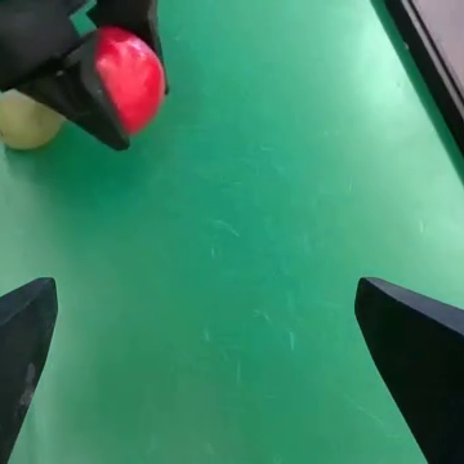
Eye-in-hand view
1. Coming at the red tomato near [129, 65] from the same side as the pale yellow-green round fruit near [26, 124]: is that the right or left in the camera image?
left
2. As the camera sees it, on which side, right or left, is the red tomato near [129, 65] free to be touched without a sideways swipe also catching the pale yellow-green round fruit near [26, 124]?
right
